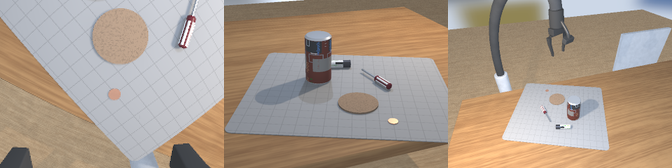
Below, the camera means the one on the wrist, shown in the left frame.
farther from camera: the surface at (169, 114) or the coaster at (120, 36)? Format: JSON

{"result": "surface at (169, 114)"}

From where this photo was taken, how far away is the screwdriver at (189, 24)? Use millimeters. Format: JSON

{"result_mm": 336}

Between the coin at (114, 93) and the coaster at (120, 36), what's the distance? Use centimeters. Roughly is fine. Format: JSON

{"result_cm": 10}

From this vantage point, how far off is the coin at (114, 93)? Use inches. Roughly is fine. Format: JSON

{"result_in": 15}

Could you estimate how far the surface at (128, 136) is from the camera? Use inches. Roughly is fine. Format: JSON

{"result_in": 16}

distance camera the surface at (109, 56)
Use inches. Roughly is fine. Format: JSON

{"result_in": 14}

